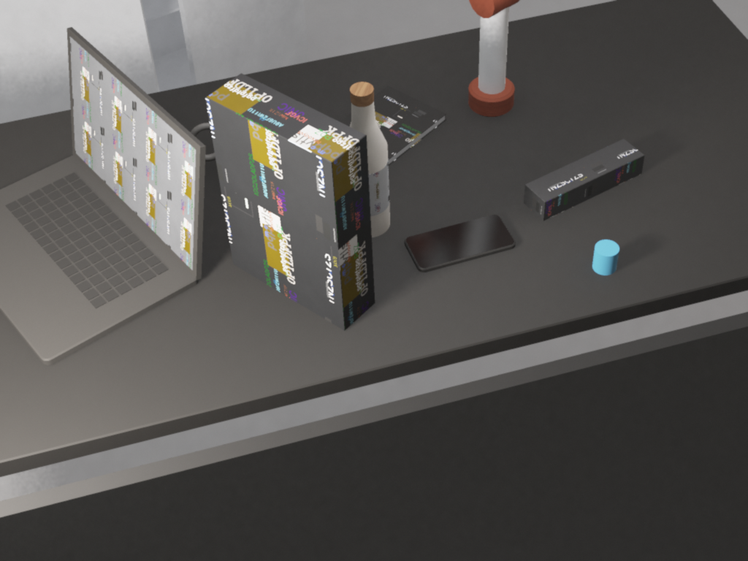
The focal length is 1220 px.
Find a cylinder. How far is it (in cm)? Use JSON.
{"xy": [605, 257], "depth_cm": 159.0}
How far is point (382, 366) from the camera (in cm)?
151.7
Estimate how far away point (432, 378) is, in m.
2.44
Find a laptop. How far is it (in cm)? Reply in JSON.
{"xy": [102, 215], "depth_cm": 171.2}
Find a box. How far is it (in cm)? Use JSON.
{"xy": [295, 198], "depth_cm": 145.1}
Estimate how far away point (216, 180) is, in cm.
177.7
